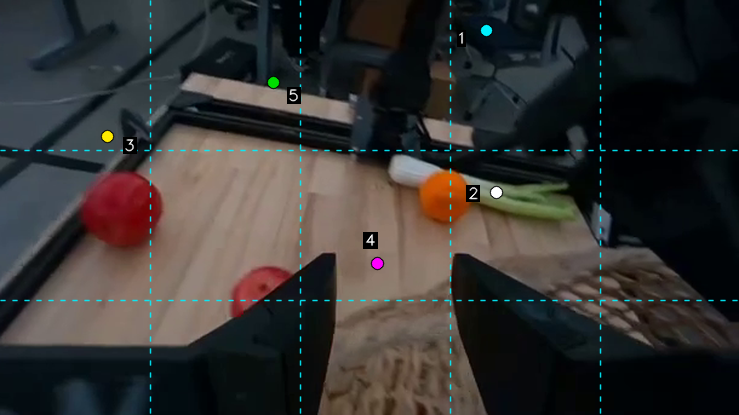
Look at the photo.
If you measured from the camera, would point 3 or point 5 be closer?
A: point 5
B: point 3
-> B
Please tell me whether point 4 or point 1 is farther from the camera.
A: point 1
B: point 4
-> A
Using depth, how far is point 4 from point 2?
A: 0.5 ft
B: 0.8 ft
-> B
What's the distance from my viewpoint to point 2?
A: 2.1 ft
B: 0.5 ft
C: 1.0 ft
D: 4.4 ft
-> A
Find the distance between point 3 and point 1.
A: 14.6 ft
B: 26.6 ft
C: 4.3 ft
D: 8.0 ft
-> D
